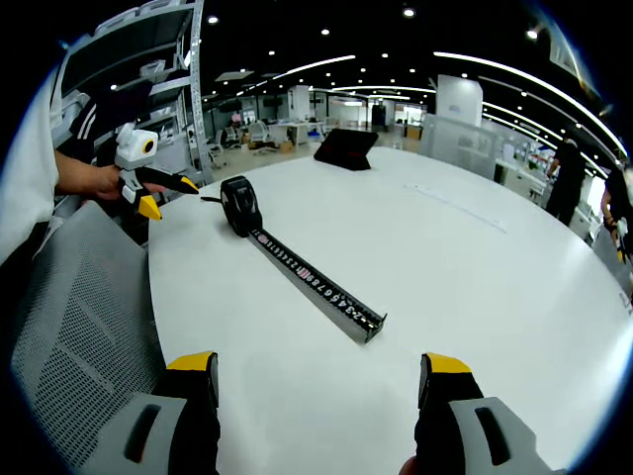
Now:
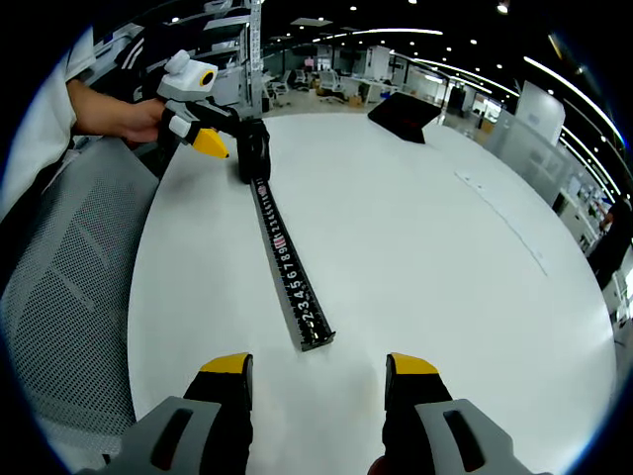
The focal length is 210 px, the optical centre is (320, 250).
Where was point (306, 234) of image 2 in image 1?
[316, 262]
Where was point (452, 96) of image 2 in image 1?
[373, 115]
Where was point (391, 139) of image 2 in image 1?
[342, 172]
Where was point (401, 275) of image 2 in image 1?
[401, 269]
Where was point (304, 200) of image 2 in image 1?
[300, 238]
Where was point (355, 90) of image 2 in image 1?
[284, 136]
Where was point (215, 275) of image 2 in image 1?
[254, 315]
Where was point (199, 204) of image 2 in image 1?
[203, 262]
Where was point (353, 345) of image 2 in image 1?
[394, 326]
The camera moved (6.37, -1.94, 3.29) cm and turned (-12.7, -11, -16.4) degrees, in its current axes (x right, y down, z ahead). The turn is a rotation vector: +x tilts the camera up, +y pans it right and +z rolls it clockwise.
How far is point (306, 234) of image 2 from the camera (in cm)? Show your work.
Same point in image 1: (316, 262)
Lens distortion: small
With the camera's turn undone = (316, 262) rotated by (12.7, 11, 16.4) degrees = (360, 220)
Disparity in x = 360 − 306 = 54 px
Pixels from centre = 360 − 320 = 40 px
Depth = (focal length × move right − pixels from centre × move ahead) ÷ disparity = (210 × 6.37 − 40 × 3.29) ÷ 54 = (1337.7 − 131.6) ÷ 54 = 1206.1 ÷ 54 = 22.3 cm
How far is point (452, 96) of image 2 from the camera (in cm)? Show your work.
Same point in image 1: (373, 115)
Lens distortion: too large to triangulate
Estimated depth ≈ 353.5 cm
